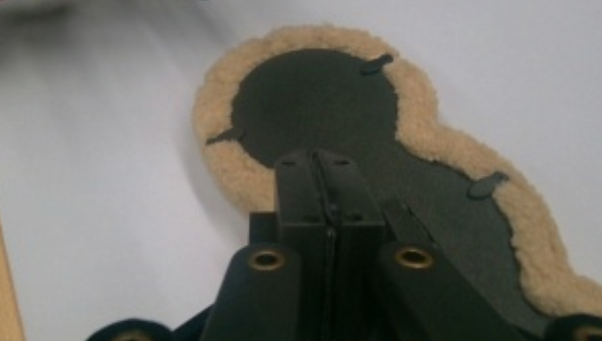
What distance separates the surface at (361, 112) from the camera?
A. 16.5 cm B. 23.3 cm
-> B.
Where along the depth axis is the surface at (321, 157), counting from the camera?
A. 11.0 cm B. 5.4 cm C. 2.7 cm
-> A.
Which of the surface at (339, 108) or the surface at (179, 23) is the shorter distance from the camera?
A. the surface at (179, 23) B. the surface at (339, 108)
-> B.
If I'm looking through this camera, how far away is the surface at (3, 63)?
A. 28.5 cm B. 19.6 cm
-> A.
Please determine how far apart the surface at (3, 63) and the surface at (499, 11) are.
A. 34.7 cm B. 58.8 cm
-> A.
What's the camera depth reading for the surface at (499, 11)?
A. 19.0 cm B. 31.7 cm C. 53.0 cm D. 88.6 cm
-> B.
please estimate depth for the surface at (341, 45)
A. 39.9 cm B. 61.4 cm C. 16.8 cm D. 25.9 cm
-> D.
